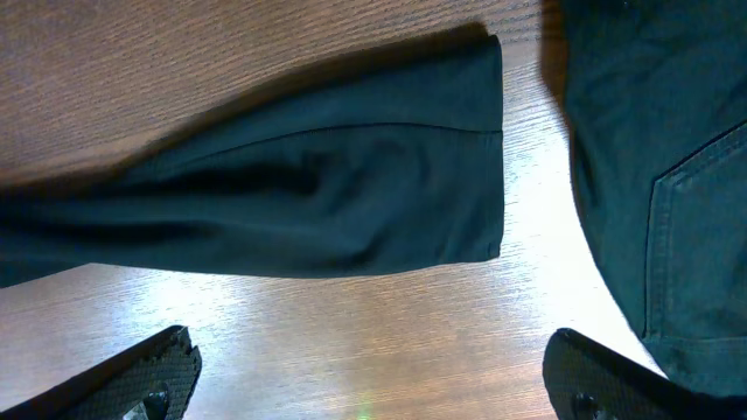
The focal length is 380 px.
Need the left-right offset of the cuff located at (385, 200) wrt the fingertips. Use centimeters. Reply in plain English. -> Looks like 0.8 cm right.
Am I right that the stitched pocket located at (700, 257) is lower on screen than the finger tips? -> No.
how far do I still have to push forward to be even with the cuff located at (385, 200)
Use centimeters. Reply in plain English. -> 12.9 cm forward.
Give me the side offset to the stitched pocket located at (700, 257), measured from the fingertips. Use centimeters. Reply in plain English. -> Probably 18.5 cm right.
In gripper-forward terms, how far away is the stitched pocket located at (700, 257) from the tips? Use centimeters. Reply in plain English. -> 11.0 cm ahead.
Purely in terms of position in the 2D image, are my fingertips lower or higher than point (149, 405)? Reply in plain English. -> In the 2D image, the fingertips appear higher than point (149, 405).
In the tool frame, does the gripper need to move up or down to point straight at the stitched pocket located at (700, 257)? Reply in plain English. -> It's down in the gripper's frame.
